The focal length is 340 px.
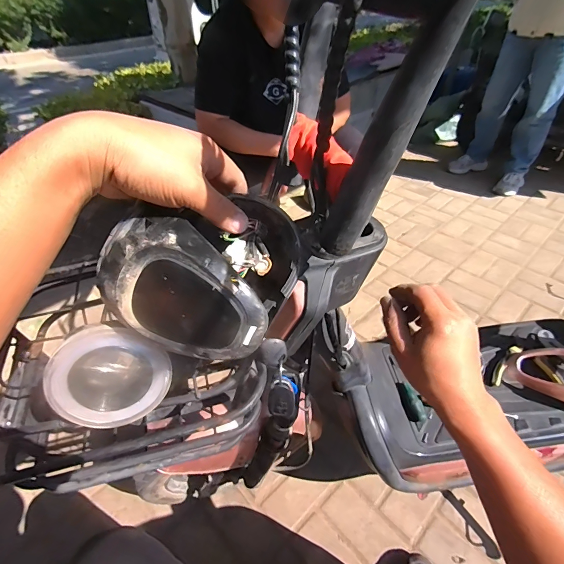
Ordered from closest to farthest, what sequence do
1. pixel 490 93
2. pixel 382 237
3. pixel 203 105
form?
pixel 382 237
pixel 203 105
pixel 490 93

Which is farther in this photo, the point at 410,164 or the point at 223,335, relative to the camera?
the point at 410,164

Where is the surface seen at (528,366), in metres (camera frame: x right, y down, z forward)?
(0.493, 0.169, 0.676)

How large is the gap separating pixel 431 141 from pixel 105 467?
8.796 ft

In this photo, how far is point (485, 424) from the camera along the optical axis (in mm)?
293

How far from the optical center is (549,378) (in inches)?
25.30

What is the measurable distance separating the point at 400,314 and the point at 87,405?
0.992ft

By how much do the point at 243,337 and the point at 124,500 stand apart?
2.775ft

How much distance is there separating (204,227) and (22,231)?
0.14 metres

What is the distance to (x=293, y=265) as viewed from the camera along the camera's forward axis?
0.853 feet

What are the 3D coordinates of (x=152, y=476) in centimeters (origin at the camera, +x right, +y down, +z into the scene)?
(-23.1, 34.6, 60.2)

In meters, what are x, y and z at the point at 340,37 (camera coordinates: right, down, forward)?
(0.037, -0.156, 0.217)

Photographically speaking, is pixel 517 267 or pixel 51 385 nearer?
pixel 51 385

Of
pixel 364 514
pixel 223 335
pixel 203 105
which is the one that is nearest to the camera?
pixel 223 335

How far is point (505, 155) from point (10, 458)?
87.97 inches

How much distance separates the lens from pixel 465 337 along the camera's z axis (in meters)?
0.31

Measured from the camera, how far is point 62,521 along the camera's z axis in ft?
2.65

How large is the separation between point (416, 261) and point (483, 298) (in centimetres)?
30.0

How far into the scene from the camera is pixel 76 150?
0.647ft

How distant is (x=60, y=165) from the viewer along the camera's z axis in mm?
194

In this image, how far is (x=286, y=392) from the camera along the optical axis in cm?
37.9

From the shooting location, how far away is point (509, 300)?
4.087 ft

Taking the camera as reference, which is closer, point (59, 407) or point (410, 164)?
point (59, 407)
